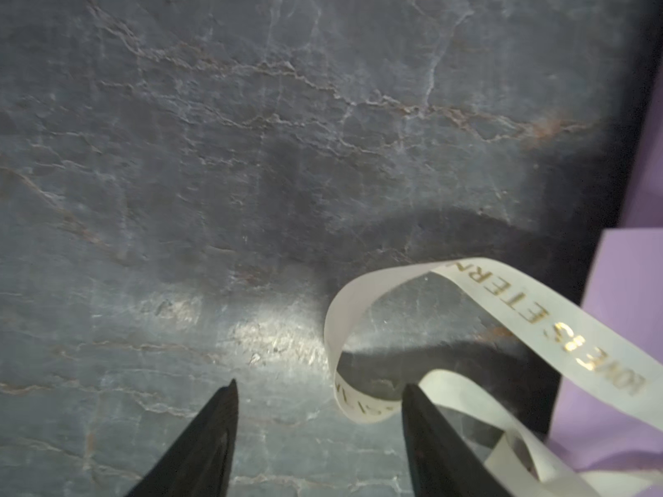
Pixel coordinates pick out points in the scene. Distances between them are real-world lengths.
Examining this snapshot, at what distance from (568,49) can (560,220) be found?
75 mm

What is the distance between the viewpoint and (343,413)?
0.152m

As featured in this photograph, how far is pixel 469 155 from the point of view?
5.32 inches

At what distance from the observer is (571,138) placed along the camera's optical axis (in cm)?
14.4

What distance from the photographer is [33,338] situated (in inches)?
4.48

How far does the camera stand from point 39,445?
0.124 meters

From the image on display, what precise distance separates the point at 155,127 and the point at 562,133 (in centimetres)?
18.5

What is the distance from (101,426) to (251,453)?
7.4 centimetres

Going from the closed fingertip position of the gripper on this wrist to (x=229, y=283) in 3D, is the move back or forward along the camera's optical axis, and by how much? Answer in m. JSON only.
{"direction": "forward", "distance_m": 0.031}

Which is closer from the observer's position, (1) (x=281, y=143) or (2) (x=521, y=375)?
(1) (x=281, y=143)

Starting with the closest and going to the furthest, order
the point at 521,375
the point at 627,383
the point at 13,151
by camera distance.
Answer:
1. the point at 13,151
2. the point at 627,383
3. the point at 521,375

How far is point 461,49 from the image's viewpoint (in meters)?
0.124

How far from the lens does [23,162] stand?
10.0cm

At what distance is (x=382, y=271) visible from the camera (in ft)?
0.453

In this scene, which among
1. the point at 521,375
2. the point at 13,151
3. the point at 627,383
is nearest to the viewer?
the point at 13,151

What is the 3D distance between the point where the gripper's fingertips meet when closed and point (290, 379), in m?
0.051

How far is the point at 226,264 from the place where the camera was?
12.4 cm

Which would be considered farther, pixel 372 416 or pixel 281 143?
pixel 372 416

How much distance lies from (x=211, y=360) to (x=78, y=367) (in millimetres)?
59

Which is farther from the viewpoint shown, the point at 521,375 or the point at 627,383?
the point at 521,375

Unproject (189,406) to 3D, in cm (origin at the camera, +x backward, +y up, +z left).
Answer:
(-13.5, -7.3, 7.1)

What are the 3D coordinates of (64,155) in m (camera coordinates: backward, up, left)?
(-0.102, 0.034, 0.105)

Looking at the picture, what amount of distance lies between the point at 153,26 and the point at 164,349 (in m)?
0.126

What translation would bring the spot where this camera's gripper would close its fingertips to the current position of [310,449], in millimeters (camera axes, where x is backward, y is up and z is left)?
(-59, -53, 5)

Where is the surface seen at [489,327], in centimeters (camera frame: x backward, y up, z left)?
(-15.9, -4.0, -8.5)

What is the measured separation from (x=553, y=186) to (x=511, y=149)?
0.101 feet

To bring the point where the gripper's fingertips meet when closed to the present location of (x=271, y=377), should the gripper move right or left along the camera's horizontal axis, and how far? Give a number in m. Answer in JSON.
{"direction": "left", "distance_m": 0.023}
